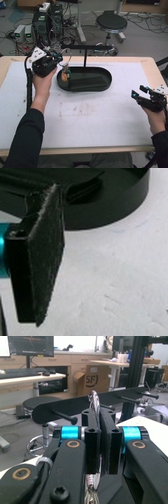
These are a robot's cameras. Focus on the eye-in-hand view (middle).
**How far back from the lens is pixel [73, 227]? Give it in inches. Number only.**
10.8

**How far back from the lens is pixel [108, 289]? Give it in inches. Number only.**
8.9

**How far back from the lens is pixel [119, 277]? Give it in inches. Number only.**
9.2

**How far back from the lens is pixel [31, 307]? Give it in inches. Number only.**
3.4

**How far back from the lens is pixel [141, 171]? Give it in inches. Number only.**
13.0

